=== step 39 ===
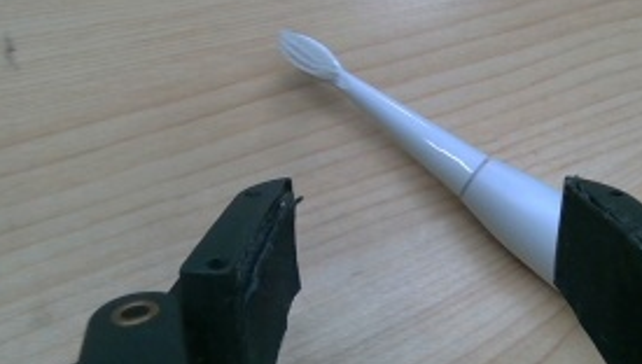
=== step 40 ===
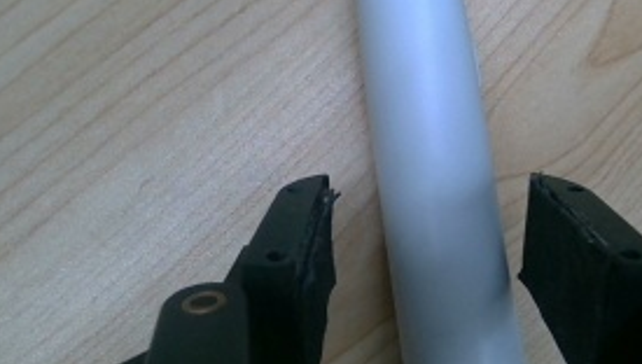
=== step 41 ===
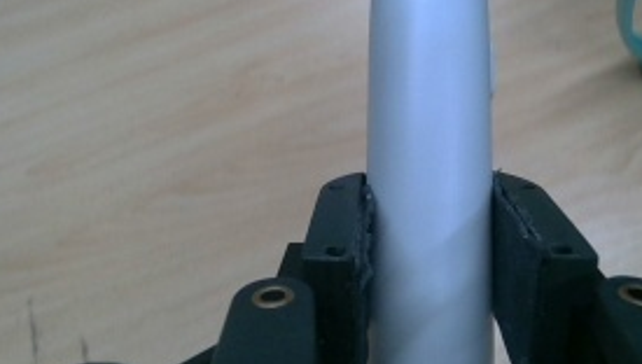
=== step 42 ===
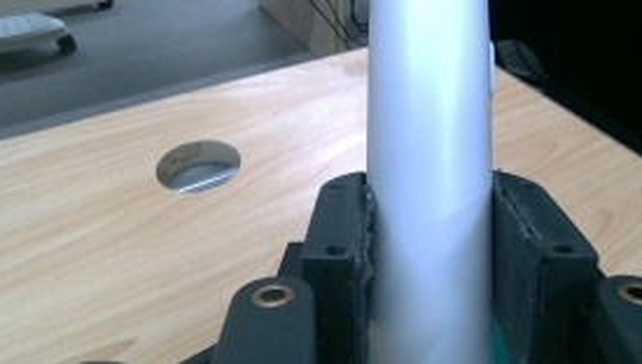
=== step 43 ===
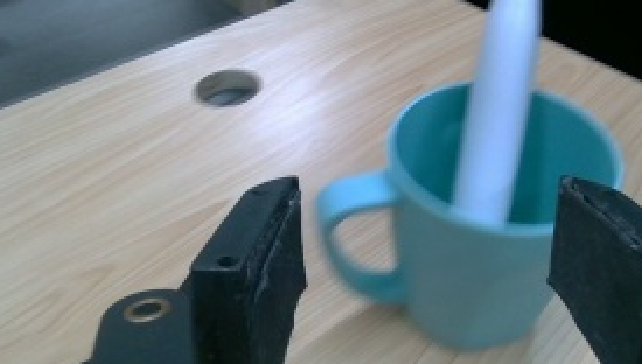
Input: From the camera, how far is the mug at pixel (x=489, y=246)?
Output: 17.0 cm
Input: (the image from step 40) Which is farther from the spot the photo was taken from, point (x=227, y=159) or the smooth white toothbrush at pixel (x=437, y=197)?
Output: point (x=227, y=159)
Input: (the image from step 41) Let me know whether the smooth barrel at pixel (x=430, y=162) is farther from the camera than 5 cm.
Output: yes
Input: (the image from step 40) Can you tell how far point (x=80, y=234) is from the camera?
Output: 12.3 cm
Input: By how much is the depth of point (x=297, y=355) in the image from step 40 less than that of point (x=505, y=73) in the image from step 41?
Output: 23.8 cm
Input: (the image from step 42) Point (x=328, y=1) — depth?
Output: 139.8 cm
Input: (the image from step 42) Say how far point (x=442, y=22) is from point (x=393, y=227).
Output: 3.9 cm
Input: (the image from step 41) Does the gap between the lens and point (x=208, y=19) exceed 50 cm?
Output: no
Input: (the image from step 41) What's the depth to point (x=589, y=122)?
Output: 28.4 cm
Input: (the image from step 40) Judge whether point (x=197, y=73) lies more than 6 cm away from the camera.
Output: yes
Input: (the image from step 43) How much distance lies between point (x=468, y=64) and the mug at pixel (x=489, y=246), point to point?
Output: 26.9 cm
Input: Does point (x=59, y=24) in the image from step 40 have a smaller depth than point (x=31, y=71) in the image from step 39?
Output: yes
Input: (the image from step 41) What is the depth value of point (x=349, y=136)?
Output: 29.7 cm
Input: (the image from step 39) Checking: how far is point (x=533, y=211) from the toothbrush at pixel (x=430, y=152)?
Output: 3.8 cm
